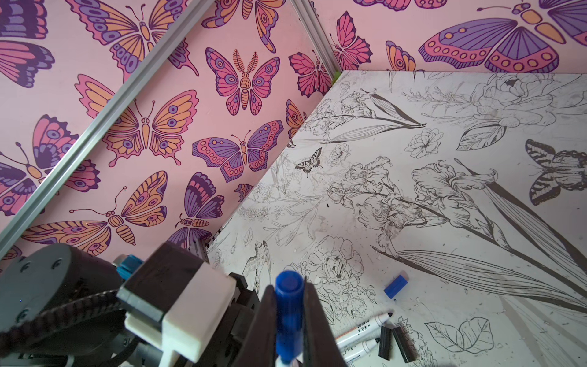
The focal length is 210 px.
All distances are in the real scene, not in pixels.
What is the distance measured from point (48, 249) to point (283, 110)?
2.069 ft

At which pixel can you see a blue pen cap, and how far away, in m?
(289,314), 0.084 m

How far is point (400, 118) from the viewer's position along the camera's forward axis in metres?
0.451

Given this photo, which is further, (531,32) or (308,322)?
(531,32)

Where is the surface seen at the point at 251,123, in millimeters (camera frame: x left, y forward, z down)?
(117, 657, -165)

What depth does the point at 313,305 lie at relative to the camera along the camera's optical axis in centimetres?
7.8

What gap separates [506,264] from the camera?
25.4 cm

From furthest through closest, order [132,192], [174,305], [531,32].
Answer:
1. [132,192]
2. [531,32]
3. [174,305]

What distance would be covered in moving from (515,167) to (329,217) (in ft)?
0.962

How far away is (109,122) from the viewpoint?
1.530 ft

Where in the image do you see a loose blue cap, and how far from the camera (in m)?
[396, 286], 0.301 m

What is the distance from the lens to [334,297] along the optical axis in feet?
1.167

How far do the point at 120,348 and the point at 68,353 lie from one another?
42 mm

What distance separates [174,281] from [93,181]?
1.954ft

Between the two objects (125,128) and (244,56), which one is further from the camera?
(244,56)

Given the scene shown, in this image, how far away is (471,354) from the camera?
0.776 ft

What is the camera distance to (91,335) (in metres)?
0.138

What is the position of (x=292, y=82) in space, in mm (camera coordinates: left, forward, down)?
(-15, 677, -295)

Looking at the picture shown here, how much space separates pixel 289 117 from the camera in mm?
718
